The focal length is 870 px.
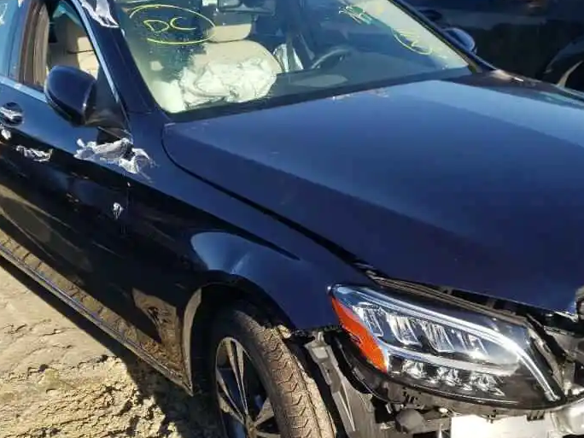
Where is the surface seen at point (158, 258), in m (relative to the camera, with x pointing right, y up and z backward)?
(-0.45, -0.13, -2.92)

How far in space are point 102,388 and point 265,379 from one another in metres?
1.67

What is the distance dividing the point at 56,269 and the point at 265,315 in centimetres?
171

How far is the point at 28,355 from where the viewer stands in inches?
169

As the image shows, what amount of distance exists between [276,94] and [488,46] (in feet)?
11.3

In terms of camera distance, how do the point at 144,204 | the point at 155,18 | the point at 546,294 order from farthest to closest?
1. the point at 155,18
2. the point at 144,204
3. the point at 546,294

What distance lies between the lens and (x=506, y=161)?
2.64m

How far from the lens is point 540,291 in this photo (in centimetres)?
209

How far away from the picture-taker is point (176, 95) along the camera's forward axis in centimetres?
322

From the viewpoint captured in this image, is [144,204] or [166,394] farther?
[166,394]

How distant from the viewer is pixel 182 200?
2.82 m

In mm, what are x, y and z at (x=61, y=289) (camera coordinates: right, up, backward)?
(-1029, -314, -3891)

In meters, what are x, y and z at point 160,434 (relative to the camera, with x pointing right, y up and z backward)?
(-0.54, -0.88, -3.53)

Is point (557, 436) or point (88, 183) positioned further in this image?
point (88, 183)

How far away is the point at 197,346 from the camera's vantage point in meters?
2.93

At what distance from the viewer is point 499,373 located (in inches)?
82.4

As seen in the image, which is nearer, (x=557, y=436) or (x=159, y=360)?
(x=557, y=436)

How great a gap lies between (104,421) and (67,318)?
1160mm

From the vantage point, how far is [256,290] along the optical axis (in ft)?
8.08

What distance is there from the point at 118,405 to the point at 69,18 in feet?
5.52

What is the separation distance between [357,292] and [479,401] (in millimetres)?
407

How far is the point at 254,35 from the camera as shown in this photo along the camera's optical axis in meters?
3.66

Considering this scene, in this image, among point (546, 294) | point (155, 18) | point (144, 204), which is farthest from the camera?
point (155, 18)
